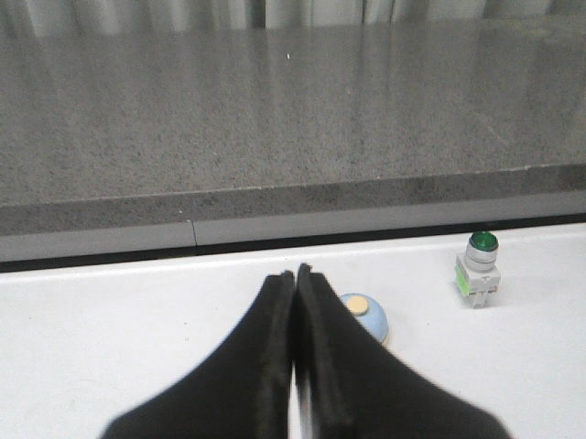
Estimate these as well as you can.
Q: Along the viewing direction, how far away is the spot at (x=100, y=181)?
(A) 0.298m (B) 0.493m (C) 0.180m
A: (B) 0.493m
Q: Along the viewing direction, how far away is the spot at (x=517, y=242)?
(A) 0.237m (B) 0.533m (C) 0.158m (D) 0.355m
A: (B) 0.533m
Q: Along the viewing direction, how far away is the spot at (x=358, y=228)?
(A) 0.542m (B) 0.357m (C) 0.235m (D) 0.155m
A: (A) 0.542m
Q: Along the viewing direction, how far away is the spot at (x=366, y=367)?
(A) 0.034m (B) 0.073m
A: (B) 0.073m
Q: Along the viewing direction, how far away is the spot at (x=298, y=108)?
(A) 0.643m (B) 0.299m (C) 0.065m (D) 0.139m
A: (A) 0.643m
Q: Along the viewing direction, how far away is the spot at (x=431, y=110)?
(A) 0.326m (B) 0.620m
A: (B) 0.620m
